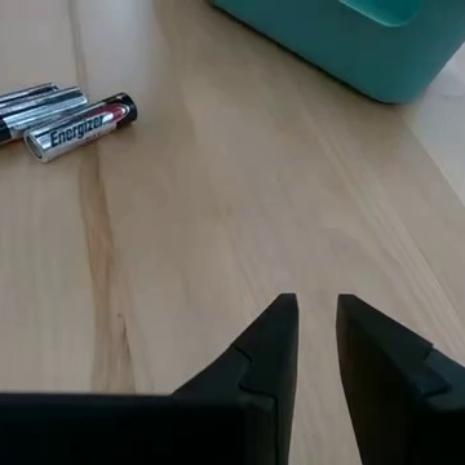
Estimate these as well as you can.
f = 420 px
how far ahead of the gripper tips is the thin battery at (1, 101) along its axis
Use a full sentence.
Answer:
In the gripper's forward direction, the gap from the tips to the thin battery at (1, 101) measures 9.3cm.
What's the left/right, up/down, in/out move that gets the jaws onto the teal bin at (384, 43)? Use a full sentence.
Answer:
The end effector reaches the teal bin at (384, 43) with its fingertips after moving 4.9cm to the right, 7.5cm up and 16.5cm forward.
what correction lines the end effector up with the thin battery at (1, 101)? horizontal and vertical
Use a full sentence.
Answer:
Getting the TCP in line with the thin battery at (1, 101) takes 13.2cm to the left and 4.7cm up.
